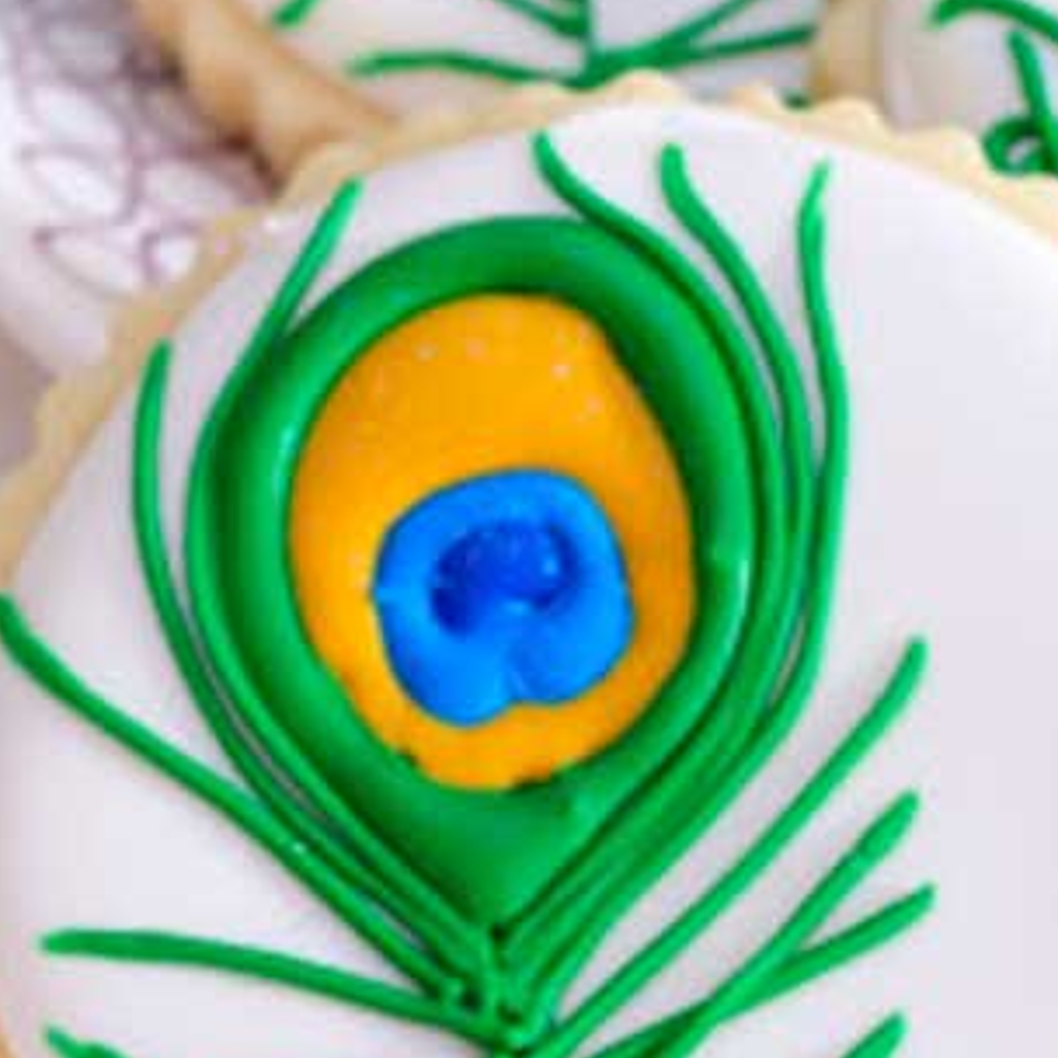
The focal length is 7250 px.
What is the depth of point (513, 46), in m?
0.40
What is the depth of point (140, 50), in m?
0.42
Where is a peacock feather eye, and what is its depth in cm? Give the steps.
Position in the image: (482, 544)
Opposite edges: (412, 864), (558, 217)
Size in pixels = sqrt((558 - 412)^2 + (864 - 217)^2) = 663 px
True size ≈ 3.3 cm
Distance from the camera = focal length * true size / size in pixels = 7250 * 3.3 / 663 = 36.1 cm
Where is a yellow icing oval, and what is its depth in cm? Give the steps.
Position in the image: (450, 440)
Opposite edges: (471, 301), (506, 784)
Size in pixels = sqrt((506 - 471)^2 + (784 - 301)^2) = 484 px
True size ≈ 2.5 cm
Distance from the camera = focal length * true size / size in pixels = 7250 * 2.5 / 484 = 37.4 cm
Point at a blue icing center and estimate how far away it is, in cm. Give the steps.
Position in the image: (502, 596)
Opposite edges: (388, 656), (614, 537)
Size in pixels = sqrt((614 - 388)^2 + (656 - 537)^2) = 255 px
True size ≈ 1.3 cm
Distance from the camera = focal length * true size / size in pixels = 7250 * 1.3 / 255 = 37.0 cm
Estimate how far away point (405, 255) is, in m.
0.37
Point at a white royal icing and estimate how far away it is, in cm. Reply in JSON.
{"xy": [1000, 743], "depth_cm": 35.4}
